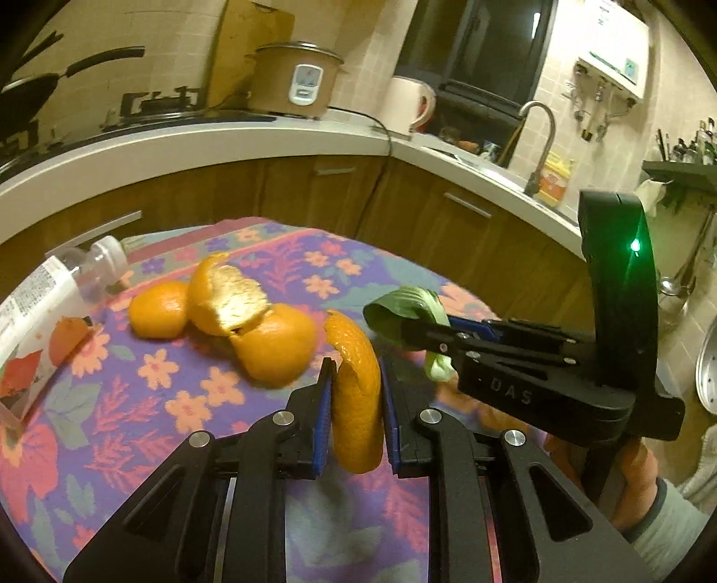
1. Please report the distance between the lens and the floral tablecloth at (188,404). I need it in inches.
I'd say 5.4 in.
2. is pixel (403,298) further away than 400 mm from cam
nope
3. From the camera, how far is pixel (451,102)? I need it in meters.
About 1.038 m from the camera.
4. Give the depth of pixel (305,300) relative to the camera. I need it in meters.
0.238 m from the camera.
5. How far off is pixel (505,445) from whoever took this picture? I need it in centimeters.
It's 6.1 cm away.
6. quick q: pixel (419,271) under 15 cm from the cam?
nope
